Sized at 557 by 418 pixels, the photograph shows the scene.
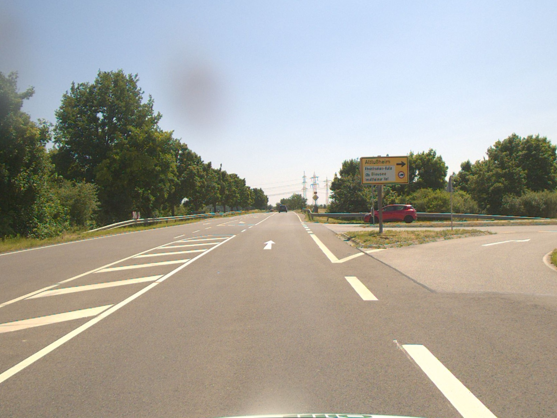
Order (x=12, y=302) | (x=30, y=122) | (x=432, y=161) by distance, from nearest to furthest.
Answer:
(x=12, y=302) → (x=30, y=122) → (x=432, y=161)

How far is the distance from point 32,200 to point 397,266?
71.8 feet

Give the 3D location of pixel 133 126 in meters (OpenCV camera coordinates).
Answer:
(-12.15, -6.61, 47.44)

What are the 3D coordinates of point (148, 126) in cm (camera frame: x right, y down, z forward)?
(-1030, -626, 4504)

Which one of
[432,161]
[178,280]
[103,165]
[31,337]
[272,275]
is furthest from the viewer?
[432,161]

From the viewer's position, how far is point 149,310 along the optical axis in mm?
8325

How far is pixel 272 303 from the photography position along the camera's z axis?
29.2 feet

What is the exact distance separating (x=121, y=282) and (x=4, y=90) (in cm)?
1901

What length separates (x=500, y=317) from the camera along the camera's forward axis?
783 cm

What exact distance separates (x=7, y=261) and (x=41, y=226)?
14619 mm

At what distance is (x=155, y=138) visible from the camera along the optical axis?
44794 millimetres

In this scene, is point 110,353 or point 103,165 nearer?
point 110,353

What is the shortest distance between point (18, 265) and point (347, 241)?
13.3 m

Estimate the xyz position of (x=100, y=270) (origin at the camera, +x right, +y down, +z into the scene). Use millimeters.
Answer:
(-4237, 1386, 13547)

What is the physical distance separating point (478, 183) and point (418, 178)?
8.88m

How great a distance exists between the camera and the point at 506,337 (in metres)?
6.65

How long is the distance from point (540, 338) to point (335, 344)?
246cm

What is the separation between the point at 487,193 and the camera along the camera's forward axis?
224ft

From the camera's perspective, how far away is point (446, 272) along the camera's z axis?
42.2 feet

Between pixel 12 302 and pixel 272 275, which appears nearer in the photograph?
pixel 12 302

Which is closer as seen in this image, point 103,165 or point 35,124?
point 35,124

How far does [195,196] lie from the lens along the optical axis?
7390cm

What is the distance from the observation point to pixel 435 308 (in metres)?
8.45
